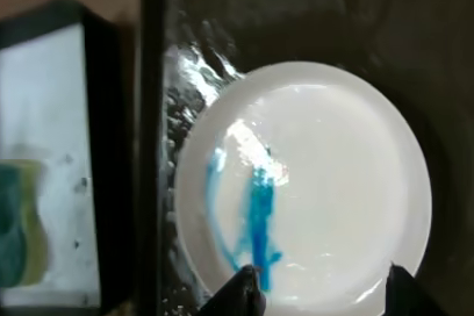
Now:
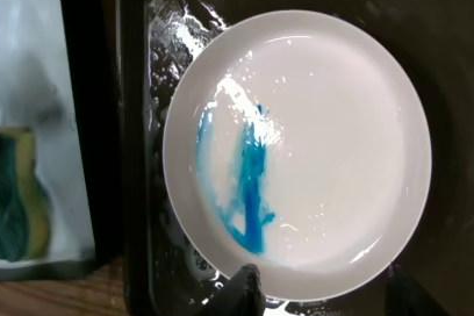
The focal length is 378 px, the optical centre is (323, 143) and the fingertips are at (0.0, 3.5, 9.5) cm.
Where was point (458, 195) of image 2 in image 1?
[458, 236]
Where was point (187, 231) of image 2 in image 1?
[195, 267]
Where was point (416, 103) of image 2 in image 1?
[416, 150]
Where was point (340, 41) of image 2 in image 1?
[345, 90]
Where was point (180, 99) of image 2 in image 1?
[193, 140]
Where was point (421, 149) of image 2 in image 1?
[422, 193]
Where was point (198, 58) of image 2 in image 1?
[211, 104]
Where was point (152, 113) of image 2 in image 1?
[166, 154]
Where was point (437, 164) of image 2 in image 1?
[437, 207]
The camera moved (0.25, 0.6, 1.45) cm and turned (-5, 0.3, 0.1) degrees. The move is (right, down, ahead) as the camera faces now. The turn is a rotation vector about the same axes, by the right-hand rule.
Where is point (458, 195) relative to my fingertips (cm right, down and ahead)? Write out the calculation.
In image 1: (458, 236)
Lens distortion: small
Without the rotation = (458, 236) rotated by (5, -0.3, -0.1) degrees = (454, 201)
Disparity in y = 201 - 195 = 6 px, too small to triangulate
Depth ~ 22.6 cm
Right of the camera = (x - centre x) * depth / focal length = (458 - 323) * 22.6 / 378 = 8.1 cm
Down from the camera = (y - centre y) * depth / focal length = (195 - 143) * 22.6 / 378 = 3.1 cm
Offset = (right, down, depth) - fingertips = (8.1, 3.1, 22.6) - (0.0, 3.5, 9.5) = (8.1, -0.4, 13.1) cm
Between the fingers? no
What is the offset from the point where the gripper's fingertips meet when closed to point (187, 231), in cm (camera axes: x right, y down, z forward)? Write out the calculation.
In image 1: (195, 267)
Lens distortion: small
Without the rotation = (195, 267) rotated by (5, -0.3, -0.1) degrees = (196, 232)
Disparity in x = 196 - 187 = 9 px, too small to triangulate
Depth ~ 27.2 cm
Right of the camera = (x - centre x) * depth / focal length = (187 - 323) * 27.2 / 378 = -9.8 cm
Down from the camera = (y - centre y) * depth / focal length = (231 - 143) * 27.2 / 378 = 6.3 cm
Offset = (right, down, depth) - fingertips = (-9.8, 6.3, 27.2) - (0.0, 3.5, 9.5) = (-9.8, 2.8, 17.7) cm
Between the fingers? no
